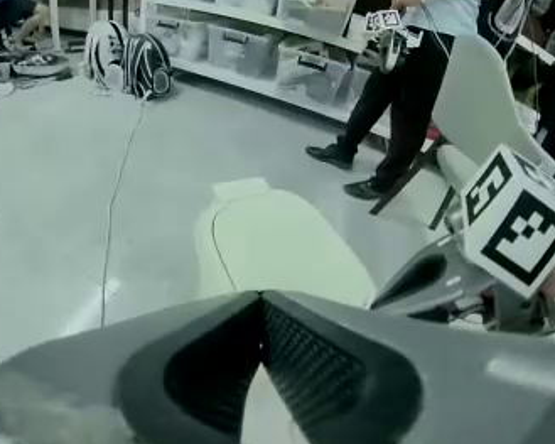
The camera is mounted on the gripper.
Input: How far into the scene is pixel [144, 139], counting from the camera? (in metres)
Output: 1.11 m
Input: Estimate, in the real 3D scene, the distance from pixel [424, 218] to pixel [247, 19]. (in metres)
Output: 1.53 m
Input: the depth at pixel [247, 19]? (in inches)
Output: 47 in
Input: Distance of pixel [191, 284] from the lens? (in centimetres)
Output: 75 cm
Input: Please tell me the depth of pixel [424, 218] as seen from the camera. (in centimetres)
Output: 130 cm
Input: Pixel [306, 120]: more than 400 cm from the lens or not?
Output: nope
